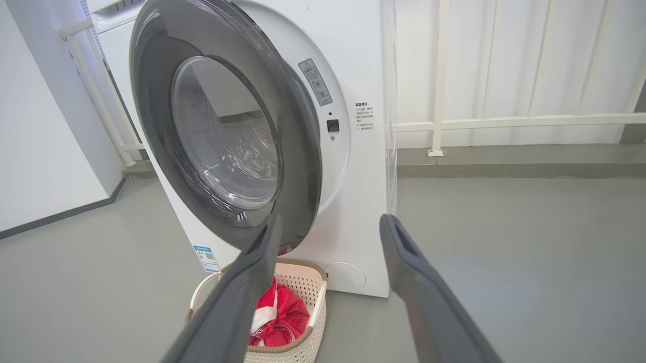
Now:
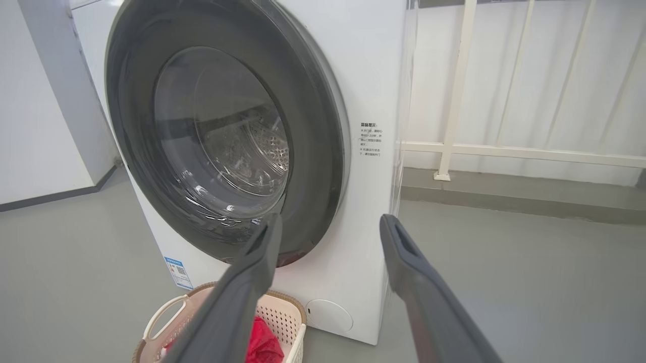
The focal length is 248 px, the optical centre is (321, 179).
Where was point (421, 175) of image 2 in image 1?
[415, 154]
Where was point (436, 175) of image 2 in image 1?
[430, 152]
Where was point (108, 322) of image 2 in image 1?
[149, 310]
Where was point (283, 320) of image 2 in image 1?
[306, 285]
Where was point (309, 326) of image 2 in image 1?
[328, 289]
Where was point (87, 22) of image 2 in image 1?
[109, 44]
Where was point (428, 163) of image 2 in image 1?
[421, 142]
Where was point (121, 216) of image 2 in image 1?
[141, 222]
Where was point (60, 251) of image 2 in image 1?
[90, 258]
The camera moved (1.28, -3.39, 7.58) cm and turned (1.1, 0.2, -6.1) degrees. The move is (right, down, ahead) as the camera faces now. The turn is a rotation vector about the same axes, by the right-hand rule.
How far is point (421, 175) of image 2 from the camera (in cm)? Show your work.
In image 1: (415, 154)
Lens distortion: small
With the camera's turn undone = (415, 154) rotated by (-1.1, -0.2, 6.1) degrees = (416, 169)
Disparity in y = 169 − 175 = -6 px, too small to triangulate
Depth ≈ 112.8 cm
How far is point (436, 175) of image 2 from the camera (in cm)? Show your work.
In image 1: (430, 152)
Lens distortion: small
With the camera's turn undone = (430, 152) rotated by (-1.1, -0.2, 6.1) degrees = (431, 168)
Disparity in y = 168 − 175 = -7 px, too small to triangulate
Depth ≈ 108.6 cm
